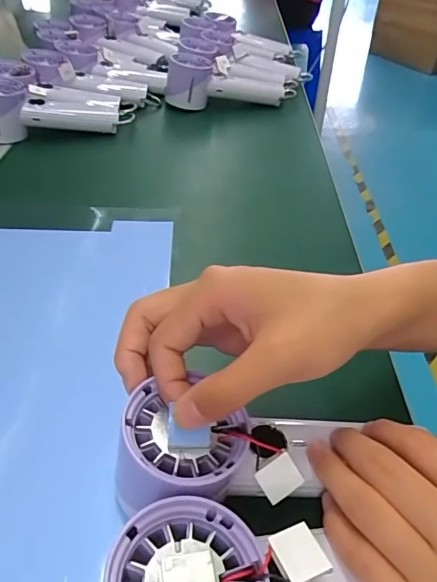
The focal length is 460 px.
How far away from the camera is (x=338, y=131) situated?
2433 millimetres

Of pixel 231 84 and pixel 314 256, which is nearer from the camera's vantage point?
pixel 314 256

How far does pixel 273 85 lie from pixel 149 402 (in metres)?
0.625

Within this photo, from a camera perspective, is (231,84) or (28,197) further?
(231,84)

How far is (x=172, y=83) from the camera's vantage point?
0.657 m

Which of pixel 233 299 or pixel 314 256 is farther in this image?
pixel 314 256

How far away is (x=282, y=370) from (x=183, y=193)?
0.341 metres

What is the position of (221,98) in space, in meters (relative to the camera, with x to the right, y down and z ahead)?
(0.004, -0.285, 0.690)

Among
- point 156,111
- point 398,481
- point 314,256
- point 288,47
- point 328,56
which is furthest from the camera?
point 328,56

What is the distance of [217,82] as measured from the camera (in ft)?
2.211

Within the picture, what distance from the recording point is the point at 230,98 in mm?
693

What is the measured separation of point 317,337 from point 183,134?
50.3cm

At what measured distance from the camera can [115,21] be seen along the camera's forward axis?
814 mm

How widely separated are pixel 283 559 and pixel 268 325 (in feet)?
0.318

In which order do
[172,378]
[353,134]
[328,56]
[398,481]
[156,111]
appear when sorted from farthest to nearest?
[353,134], [328,56], [156,111], [172,378], [398,481]

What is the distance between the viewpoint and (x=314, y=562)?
18.7cm

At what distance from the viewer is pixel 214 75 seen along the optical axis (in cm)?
67.0

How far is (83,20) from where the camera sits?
80.8 centimetres

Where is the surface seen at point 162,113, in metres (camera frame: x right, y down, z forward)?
(-0.082, -0.260, 0.681)

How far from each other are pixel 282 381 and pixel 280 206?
35.2 centimetres

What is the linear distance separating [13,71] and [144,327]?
513 millimetres

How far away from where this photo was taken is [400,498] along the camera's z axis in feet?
0.643

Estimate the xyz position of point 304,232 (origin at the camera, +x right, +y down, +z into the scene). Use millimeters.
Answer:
(93, -63, 504)
